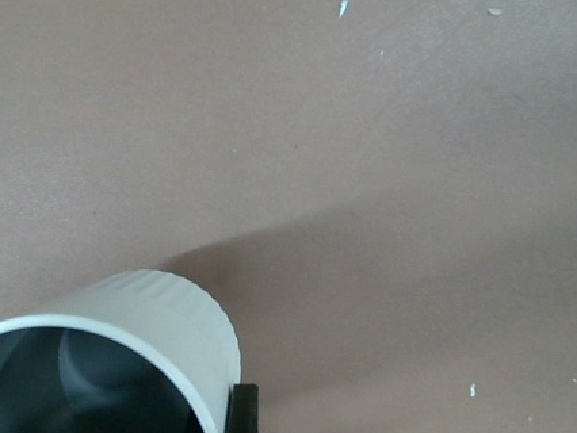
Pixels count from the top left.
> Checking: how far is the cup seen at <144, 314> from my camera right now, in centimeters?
14.5 centimeters.
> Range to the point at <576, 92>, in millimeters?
229 millimeters.
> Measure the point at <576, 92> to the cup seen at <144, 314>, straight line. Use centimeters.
20.1 centimeters.
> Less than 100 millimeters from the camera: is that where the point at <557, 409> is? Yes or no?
No.
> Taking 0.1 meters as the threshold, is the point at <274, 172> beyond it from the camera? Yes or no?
Yes.
